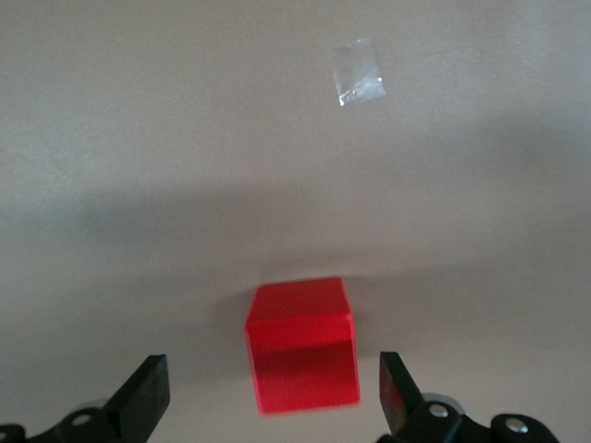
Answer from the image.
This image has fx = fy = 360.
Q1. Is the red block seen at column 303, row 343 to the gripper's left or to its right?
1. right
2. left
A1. 1.

